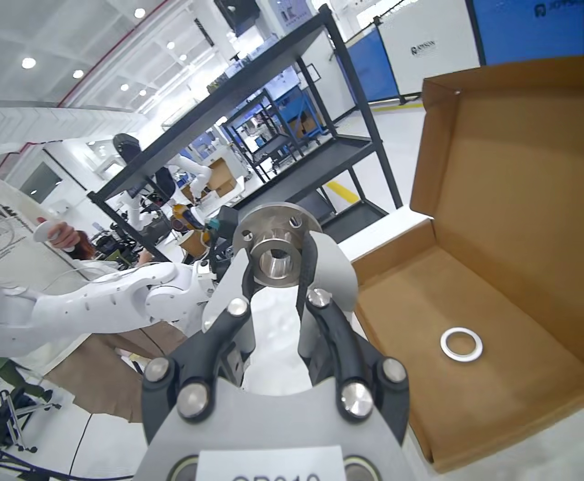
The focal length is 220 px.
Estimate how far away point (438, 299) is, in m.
0.35
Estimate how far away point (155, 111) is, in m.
4.64
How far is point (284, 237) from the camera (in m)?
0.13
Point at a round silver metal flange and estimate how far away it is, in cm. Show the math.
Position in the image: (463, 358)
Edges: (461, 327), (461, 361)
Size in the image = 361 - 327 = 34 px
Real size: about 4.7 cm
Depth = focal length * real size / size in the image = 220 * 4.7 / 34 = 30.4 cm
